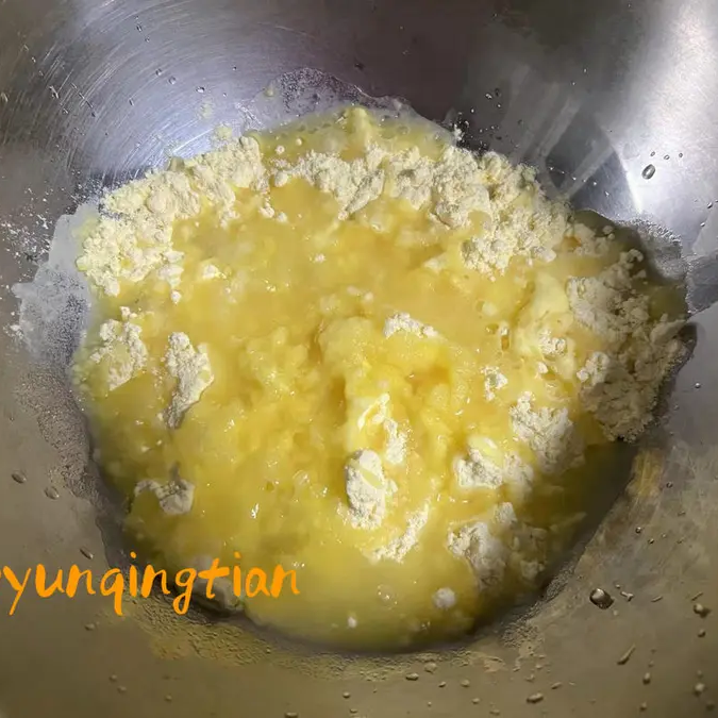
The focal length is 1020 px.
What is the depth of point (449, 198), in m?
0.255
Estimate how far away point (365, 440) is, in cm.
22.7
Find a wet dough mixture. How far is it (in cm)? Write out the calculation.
Pixel: (363, 371)
Edge pixels: (95, 324), (648, 418)
Apparent size = √((648 - 95)² + (418 - 324)²) = 561 px
True size ≈ 13.0 cm
Depth = focal length · true size / apparent size = 1020 · 13.0 / 561 = 23.6 cm
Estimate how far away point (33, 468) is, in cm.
22.3
